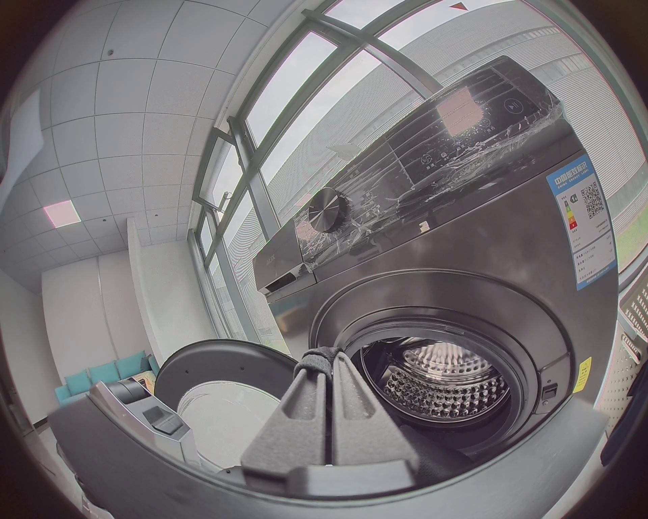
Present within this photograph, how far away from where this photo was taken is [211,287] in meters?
3.339

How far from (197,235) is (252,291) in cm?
256.6

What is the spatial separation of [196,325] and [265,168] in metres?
3.345

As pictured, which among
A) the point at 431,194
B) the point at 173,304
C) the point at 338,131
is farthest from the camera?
the point at 173,304

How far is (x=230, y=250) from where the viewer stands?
8.284 feet

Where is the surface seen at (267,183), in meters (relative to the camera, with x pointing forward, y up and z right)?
(1.607, 0.743, -0.570)

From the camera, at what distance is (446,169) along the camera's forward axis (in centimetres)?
12.7

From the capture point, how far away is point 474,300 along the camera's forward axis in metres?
0.144

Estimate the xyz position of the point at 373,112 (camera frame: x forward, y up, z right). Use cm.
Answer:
(83.1, 86.6, 28.5)

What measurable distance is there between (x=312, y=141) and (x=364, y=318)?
1.341m

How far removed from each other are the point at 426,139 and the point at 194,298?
4.250m

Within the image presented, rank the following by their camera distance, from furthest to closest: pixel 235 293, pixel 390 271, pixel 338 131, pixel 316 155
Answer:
pixel 235 293, pixel 316 155, pixel 338 131, pixel 390 271

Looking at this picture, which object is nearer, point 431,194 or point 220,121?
point 431,194

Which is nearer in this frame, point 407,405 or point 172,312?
point 407,405

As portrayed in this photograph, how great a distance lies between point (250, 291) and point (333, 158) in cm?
192.9

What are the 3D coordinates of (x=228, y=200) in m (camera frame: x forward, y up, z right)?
(2.152, 0.793, -1.315)

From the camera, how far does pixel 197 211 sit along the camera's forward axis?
9.899 feet

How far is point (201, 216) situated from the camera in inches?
123.64

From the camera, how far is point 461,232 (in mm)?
138

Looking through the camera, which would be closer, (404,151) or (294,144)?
(404,151)

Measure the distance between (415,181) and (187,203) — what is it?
377.7cm

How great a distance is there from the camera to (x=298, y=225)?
286 mm

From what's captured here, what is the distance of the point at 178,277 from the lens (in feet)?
10.103
